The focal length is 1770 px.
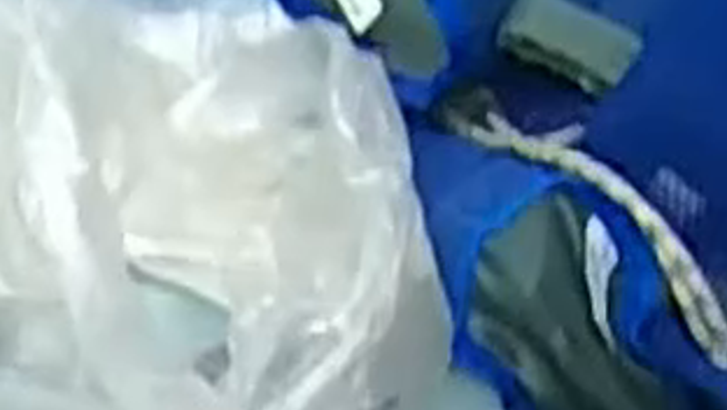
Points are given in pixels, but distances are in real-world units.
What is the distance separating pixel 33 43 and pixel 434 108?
0.579 feet

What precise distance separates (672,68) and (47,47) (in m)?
0.206

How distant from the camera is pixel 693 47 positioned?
1.891 feet

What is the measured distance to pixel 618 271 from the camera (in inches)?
21.63

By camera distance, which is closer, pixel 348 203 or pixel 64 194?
pixel 64 194

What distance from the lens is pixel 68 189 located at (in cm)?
47.7

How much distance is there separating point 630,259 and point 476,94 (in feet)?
0.367

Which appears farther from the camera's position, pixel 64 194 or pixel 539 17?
pixel 539 17

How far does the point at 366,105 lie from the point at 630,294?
0.331 ft

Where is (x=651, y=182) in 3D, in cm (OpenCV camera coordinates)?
(9.5, -0.7, 58.1)

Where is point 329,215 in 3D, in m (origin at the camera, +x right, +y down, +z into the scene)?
(-0.010, 0.003, 0.549)

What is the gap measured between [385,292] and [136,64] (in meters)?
0.120

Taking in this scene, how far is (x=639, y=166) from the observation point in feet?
1.925

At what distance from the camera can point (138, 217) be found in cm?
60.7

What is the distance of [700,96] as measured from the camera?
575 millimetres

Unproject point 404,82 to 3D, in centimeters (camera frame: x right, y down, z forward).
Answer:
(1.5, -4.4, 64.1)

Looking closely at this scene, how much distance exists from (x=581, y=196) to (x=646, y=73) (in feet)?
0.223

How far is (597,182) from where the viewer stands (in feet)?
1.761

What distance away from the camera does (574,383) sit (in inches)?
21.86

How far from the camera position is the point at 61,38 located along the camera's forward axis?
52.4 cm
